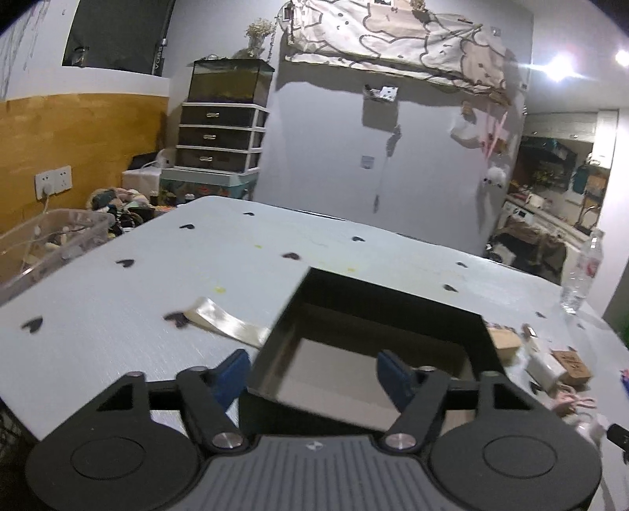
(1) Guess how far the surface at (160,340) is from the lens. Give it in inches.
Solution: It's about 10.1 inches away.
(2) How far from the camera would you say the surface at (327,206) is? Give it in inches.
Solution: Depth: 51.0 inches.
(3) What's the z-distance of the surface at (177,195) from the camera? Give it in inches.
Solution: The depth is 40.8 inches.
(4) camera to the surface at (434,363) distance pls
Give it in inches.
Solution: I'd estimate 11.9 inches.
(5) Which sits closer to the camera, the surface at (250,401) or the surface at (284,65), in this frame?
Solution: The surface at (250,401) is closest.
